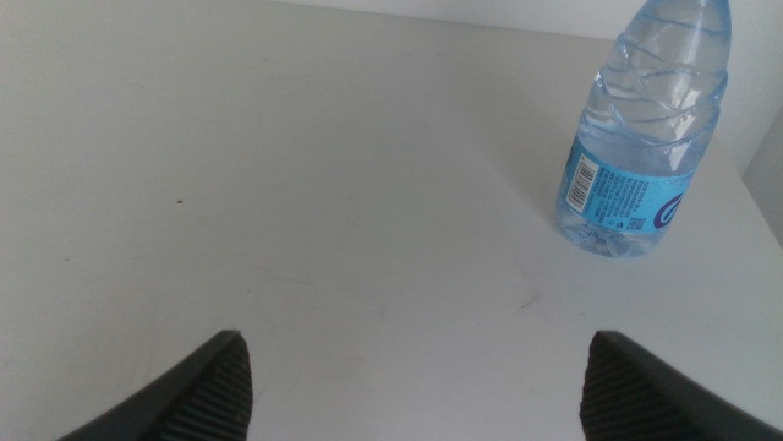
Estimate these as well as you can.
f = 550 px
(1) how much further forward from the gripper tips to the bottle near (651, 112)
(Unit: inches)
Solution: 6.5 inches
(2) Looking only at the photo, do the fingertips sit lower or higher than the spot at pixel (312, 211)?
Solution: lower
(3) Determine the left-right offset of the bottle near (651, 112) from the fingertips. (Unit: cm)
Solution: 11.5 centimetres to the right
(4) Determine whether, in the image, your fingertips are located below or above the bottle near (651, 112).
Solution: below
